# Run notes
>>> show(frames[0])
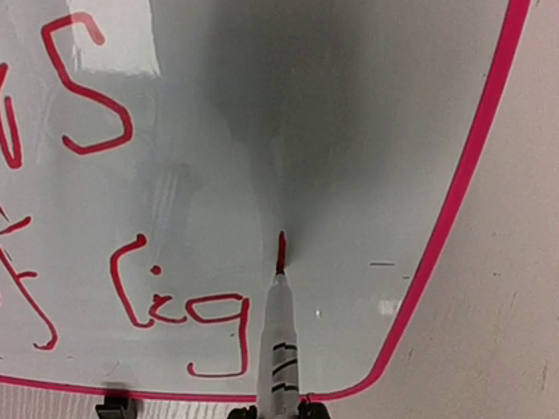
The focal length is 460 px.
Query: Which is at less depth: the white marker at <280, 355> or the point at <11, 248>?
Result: The white marker at <280, 355>
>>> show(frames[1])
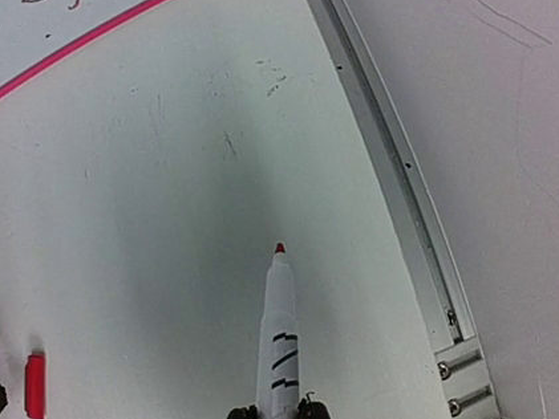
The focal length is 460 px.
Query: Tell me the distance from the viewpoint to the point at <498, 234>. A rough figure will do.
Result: Roughly 0.26 metres
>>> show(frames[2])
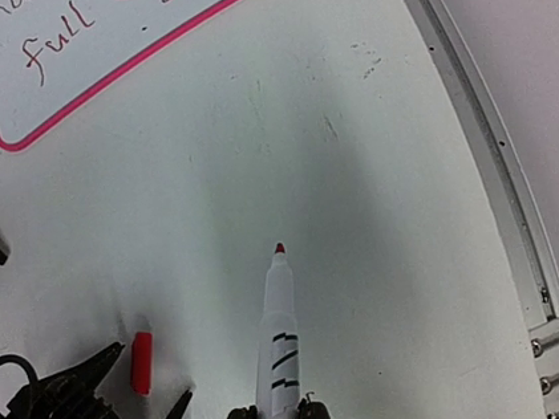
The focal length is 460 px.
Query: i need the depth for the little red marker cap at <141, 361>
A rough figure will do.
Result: Roughly 0.28 metres
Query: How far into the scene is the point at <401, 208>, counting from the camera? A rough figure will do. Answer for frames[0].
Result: Roughly 0.15 metres
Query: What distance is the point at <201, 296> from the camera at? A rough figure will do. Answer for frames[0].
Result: Roughly 0.17 metres
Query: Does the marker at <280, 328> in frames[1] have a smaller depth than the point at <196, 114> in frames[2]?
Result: Yep
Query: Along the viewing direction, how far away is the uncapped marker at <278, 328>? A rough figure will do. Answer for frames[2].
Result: Roughly 0.12 metres
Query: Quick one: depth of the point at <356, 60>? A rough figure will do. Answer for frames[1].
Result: Roughly 0.35 metres
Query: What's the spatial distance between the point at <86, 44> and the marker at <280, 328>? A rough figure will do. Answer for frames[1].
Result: Roughly 0.30 metres
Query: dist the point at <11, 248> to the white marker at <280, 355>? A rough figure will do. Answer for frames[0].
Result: Roughly 0.10 metres
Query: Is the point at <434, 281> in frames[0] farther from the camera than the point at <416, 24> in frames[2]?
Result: Nope
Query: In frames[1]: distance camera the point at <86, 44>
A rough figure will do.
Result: Roughly 0.32 metres
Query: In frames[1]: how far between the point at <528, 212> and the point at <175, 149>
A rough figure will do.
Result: Roughly 0.23 metres
